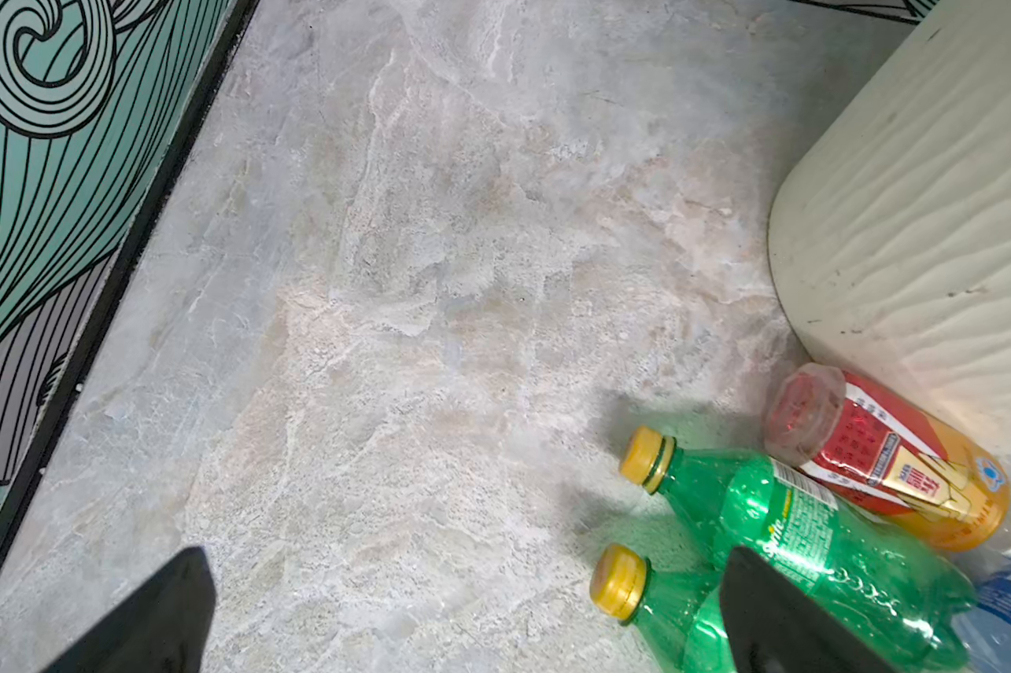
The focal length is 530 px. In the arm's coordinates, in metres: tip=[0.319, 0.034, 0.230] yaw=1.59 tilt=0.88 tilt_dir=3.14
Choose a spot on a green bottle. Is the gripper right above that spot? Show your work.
Green bottle: at (867, 571)
Going straight down, the gripper lands at: (453, 535)
Error right in the image: about 0.195 m
Error up in the image: about -0.015 m
Image right, in the arm's axes = (cos(yaw), sin(yaw)) = (cos(1.59), sin(1.59)) = (-0.019, 1.000)
Image up, in the arm's axes = (-sin(yaw), cos(yaw)) = (-1.000, -0.019)
Move = error right * image right + error up * image up = 0.195 * (-0.019, 1.000) + (-0.015) * (-1.000, -0.019) = (0.011, 0.195) m
New position = tip + move = (0.319, 0.034) + (0.011, 0.195) = (0.330, 0.229) m
Length of the move = sqrt(0.011^2 + 0.195^2) = 0.195 m
Lined up (within 0.02 m)? 0.195 >= 0.02, so no
